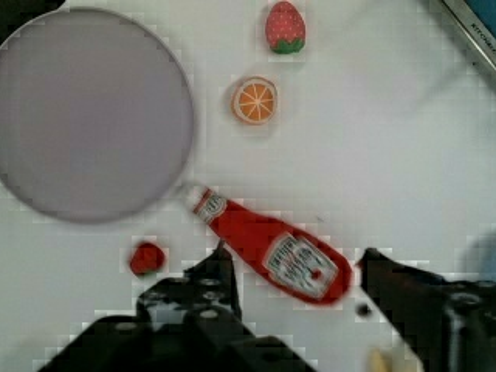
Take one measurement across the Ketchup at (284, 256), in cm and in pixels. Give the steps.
Real size ≈ 19.2 cm
Endpoints: (194, 211), (349, 289)
Size in the image = √((349 − 194)² + (289 − 211)²) = 174 px
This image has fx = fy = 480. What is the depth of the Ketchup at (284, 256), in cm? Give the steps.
Distance from the camera = focal length × real size / size in the image = 480 × 19.2 / 174 = 53.0 cm
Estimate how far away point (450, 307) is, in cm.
12.2
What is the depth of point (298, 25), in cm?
56.2
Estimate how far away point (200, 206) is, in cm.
56.2
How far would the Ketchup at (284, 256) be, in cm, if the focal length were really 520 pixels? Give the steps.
Distance from the camera = focal length × real size / size in the image = 520 × 19.2 / 174 = 57.4 cm
